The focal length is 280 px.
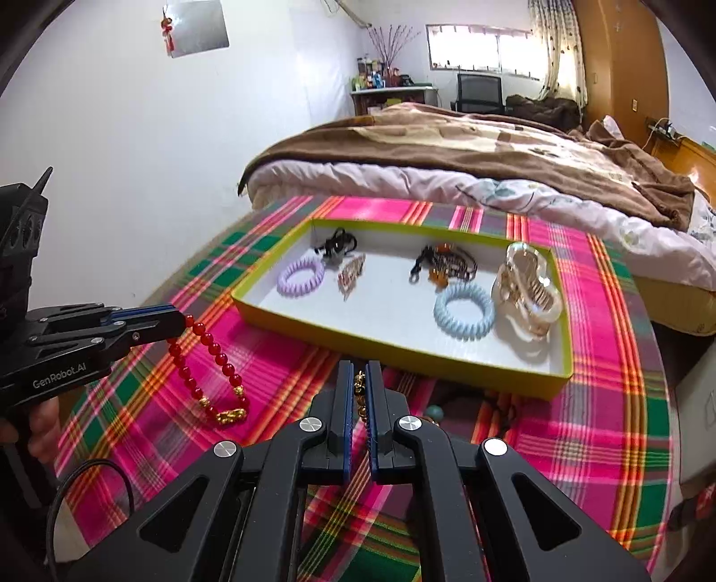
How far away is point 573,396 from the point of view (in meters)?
0.149

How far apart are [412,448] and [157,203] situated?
1467 mm

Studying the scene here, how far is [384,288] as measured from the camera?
0.851 feet

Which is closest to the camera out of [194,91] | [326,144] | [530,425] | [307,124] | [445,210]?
[530,425]

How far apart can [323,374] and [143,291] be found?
4.448 ft

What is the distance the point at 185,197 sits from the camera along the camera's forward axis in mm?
1160

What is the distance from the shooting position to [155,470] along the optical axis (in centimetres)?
14.5

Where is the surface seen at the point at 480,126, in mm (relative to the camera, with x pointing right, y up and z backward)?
(583, 810, -1002)

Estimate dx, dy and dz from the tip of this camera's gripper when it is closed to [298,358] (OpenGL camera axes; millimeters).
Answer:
(-48, -11, -89)

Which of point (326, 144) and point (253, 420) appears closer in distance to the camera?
point (253, 420)

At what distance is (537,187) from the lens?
1.669 ft

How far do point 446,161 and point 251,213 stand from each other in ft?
4.270

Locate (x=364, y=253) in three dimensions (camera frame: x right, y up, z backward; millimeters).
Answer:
(9, 53, -307)

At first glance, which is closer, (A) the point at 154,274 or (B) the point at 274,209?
(B) the point at 274,209

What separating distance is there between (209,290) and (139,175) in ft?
3.812

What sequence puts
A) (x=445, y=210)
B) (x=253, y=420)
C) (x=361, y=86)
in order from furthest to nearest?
(x=361, y=86), (x=445, y=210), (x=253, y=420)

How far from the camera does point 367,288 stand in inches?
10.40

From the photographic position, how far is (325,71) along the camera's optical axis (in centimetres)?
169.6

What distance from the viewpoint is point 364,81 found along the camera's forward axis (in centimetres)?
203.1

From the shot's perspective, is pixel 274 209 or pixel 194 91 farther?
pixel 194 91

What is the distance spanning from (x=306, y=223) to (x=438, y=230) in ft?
0.508

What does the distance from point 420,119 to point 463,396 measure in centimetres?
127.1

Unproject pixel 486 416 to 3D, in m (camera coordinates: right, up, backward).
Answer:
(0.087, -0.078, -0.158)

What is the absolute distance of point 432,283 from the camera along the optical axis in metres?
0.254

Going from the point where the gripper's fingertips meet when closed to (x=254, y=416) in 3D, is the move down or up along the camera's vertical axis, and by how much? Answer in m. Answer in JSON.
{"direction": "down", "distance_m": 0.050}

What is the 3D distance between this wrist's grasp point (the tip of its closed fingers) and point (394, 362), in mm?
67

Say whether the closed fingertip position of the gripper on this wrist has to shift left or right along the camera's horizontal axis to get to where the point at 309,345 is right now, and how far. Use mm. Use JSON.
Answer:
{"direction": "left", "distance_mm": 39}
